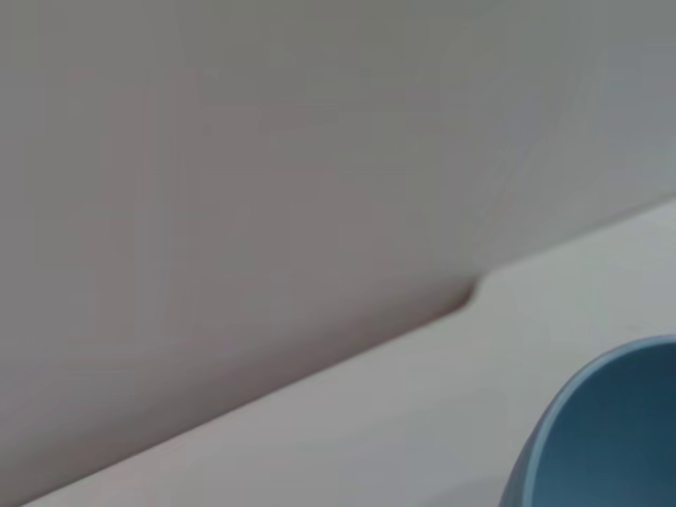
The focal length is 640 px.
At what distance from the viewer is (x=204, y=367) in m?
0.37

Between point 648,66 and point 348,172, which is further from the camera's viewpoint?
point 648,66

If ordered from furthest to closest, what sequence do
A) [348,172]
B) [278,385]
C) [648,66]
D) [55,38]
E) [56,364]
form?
[648,66] → [278,385] → [348,172] → [56,364] → [55,38]

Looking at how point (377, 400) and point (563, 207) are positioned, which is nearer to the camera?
point (377, 400)

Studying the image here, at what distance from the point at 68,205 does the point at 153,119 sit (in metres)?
0.05

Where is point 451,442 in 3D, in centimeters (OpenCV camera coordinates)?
(6.5, 10.1, 35.0)

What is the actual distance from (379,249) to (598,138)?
21.0 cm

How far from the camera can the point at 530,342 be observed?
0.42 m

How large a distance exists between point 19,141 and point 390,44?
18.2 cm

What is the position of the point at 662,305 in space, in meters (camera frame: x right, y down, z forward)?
(0.235, 0.035, 0.461)

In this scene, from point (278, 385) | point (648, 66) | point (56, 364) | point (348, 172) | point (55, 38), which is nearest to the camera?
point (55, 38)

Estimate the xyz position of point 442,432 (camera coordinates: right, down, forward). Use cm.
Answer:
(6.1, 9.7, 35.5)

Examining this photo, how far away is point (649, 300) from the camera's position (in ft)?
1.53

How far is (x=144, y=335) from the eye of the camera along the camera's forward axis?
13.02 inches

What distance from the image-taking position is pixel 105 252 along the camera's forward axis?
11.63 inches

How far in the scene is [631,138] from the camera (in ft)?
1.71

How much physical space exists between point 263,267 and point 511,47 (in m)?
0.20

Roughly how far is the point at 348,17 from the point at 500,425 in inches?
9.11

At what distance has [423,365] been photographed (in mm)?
400

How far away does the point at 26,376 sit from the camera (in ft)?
0.99

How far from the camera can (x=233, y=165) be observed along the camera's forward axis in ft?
1.02

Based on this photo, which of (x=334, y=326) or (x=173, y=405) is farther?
(x=334, y=326)

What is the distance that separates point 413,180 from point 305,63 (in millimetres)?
115
